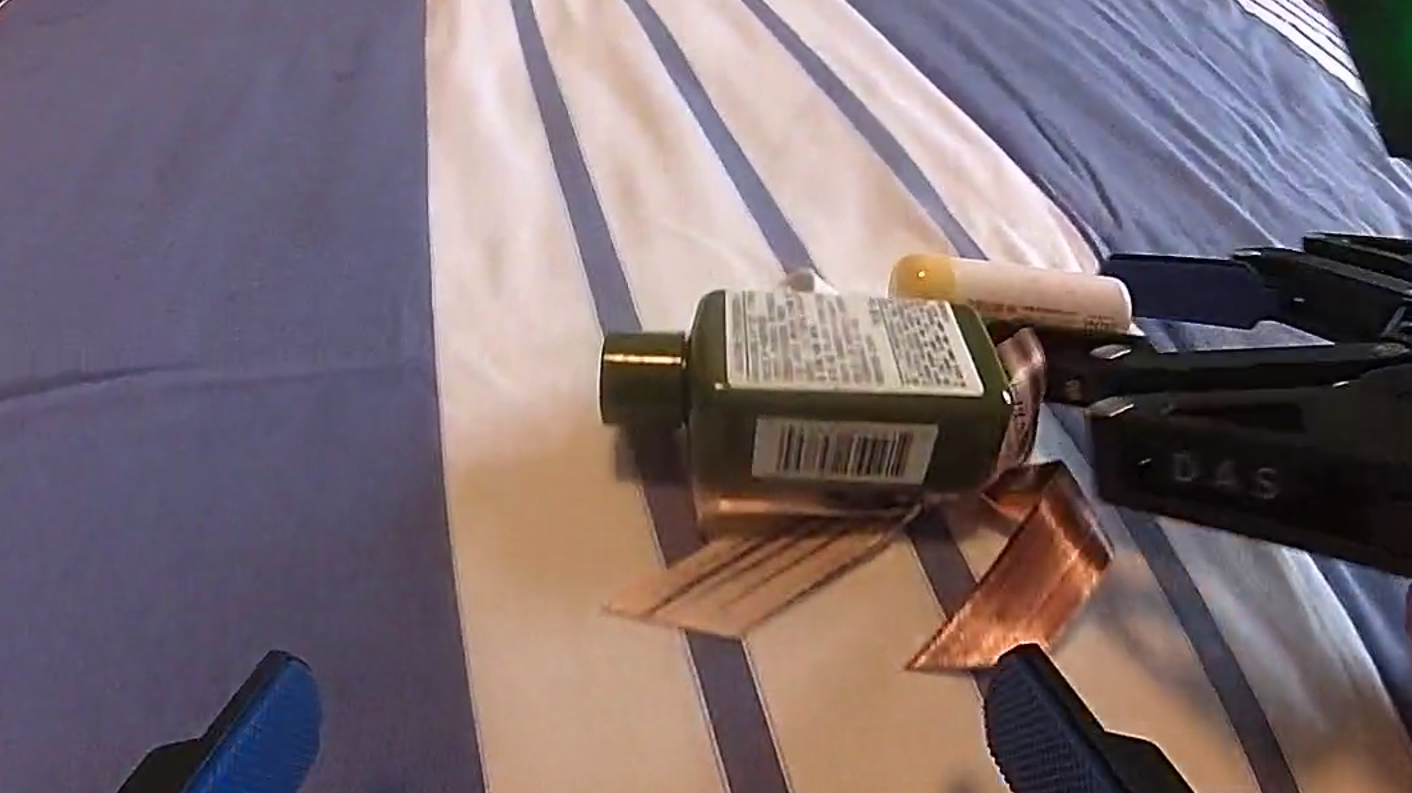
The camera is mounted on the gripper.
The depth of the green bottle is 150 mm.
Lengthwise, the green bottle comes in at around 82 mm.
